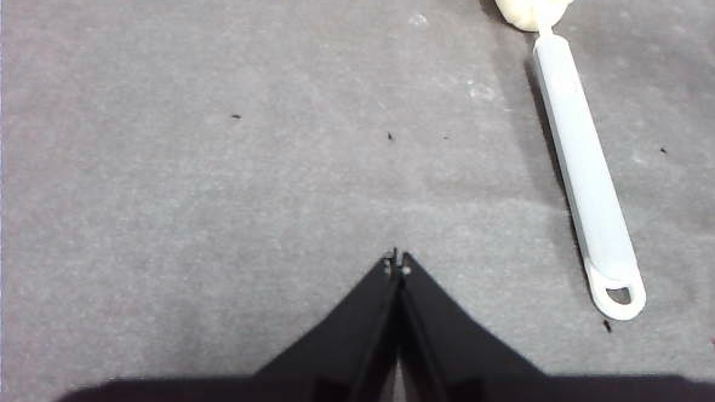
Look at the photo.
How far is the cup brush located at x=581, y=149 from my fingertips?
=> 15.4cm.
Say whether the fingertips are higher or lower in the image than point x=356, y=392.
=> Higher.
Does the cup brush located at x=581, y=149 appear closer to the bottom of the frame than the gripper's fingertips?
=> No.
